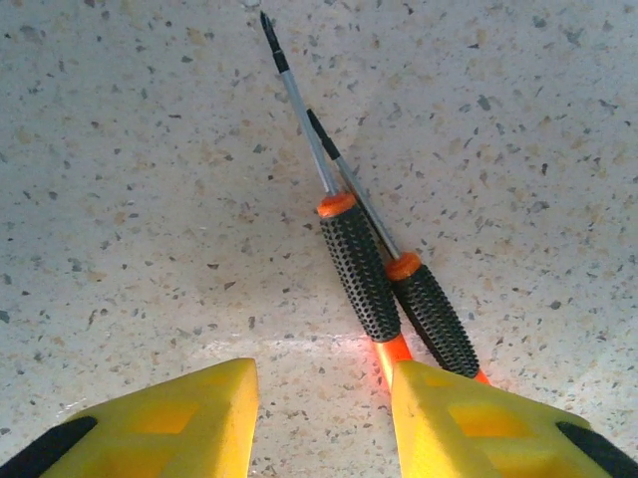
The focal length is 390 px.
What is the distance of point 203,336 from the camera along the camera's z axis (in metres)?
0.122

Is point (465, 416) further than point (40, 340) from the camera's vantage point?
No

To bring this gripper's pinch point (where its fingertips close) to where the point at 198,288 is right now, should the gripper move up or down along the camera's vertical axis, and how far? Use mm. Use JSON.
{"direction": "up", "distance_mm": 19}

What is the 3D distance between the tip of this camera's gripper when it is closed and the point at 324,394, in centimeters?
4.3

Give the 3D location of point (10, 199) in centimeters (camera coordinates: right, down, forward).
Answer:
(-8.5, -1.1, 10.6)

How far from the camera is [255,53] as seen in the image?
0.104 m

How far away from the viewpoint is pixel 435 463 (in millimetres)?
61

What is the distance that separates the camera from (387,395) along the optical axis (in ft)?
0.443

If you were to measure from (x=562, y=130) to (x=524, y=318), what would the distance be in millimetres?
63

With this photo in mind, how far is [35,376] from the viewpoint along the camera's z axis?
0.119 m

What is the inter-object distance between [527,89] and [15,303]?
164 millimetres

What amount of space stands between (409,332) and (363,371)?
21mm

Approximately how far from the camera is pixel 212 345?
0.123m

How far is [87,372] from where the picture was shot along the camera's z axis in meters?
0.121

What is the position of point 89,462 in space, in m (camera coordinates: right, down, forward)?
(-0.032, 0.032, 0.054)

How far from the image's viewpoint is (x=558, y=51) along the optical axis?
11.2cm

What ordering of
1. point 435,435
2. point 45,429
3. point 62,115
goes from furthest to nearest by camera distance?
point 45,429, point 62,115, point 435,435

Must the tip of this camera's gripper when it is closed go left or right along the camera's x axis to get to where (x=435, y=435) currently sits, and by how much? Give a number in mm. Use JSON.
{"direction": "right", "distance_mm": 17}

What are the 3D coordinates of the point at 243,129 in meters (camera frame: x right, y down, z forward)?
(-0.021, -0.030, 0.108)

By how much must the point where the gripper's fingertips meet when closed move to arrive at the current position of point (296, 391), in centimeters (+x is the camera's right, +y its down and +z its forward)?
(-0.9, 1.8, 3.7)

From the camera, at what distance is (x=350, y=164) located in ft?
0.374

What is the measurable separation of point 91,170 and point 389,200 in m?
0.085

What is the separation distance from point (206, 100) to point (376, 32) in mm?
50

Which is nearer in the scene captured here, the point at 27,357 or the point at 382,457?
the point at 27,357

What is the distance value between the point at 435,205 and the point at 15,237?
0.123 m

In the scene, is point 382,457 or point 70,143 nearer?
point 70,143

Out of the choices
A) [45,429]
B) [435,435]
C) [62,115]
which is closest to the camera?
[435,435]
